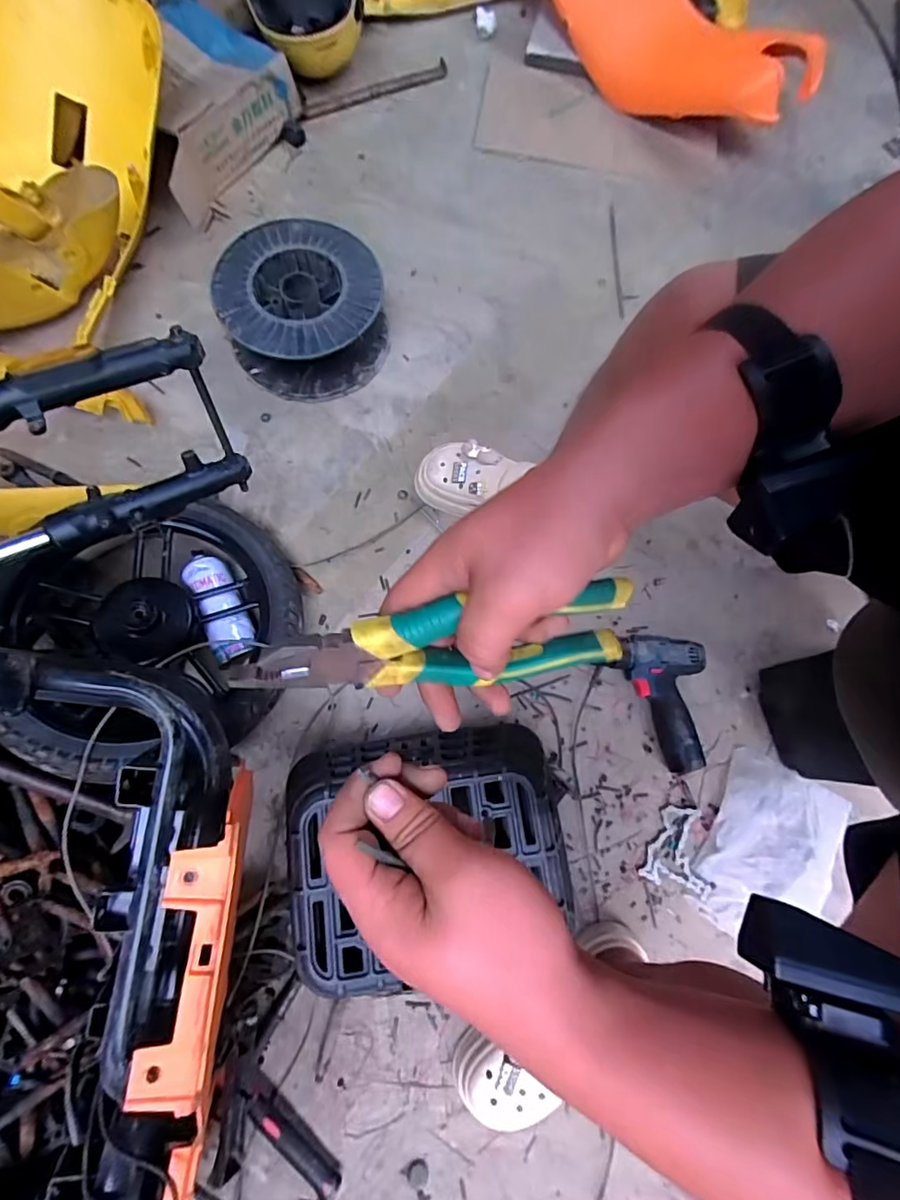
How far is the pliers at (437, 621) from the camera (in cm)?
26.4
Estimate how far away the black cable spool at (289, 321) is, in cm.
89.8
